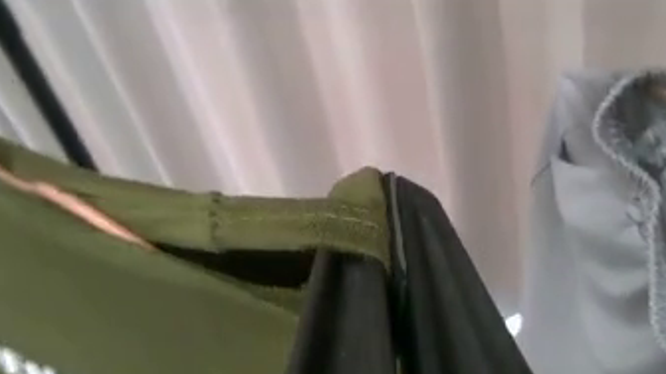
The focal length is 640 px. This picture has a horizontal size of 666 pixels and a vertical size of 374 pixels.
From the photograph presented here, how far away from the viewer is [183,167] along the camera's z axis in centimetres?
166.3

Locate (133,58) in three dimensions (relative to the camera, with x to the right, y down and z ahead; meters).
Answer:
(-0.455, -0.294, 1.477)

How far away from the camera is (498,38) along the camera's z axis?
3.420 ft

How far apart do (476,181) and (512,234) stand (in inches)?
6.33

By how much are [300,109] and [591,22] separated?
0.608 metres

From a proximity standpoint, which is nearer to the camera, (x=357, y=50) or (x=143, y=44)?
(x=357, y=50)

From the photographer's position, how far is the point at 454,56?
3.514ft

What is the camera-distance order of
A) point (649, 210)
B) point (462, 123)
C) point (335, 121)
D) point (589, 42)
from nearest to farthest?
point (649, 210), point (589, 42), point (462, 123), point (335, 121)

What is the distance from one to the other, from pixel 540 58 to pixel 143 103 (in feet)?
3.070

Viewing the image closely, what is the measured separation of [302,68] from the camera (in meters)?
1.298

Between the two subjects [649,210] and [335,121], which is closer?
[649,210]

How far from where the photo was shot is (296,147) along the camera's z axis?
4.589 feet

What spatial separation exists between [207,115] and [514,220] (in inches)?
29.18

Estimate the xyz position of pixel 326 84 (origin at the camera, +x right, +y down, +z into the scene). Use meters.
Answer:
(-0.012, -0.204, 1.288)

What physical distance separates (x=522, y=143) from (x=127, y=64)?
899 millimetres

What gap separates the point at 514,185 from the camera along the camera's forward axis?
1.224 m

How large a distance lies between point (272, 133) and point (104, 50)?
17.63 inches

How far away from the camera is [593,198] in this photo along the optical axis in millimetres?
395

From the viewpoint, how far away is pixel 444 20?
1.038 metres

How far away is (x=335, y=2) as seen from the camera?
1.138 m

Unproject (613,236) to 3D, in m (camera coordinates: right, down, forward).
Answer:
(0.170, 0.030, 0.387)

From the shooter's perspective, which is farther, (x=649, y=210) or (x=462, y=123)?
(x=462, y=123)

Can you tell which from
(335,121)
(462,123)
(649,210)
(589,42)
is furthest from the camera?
(335,121)
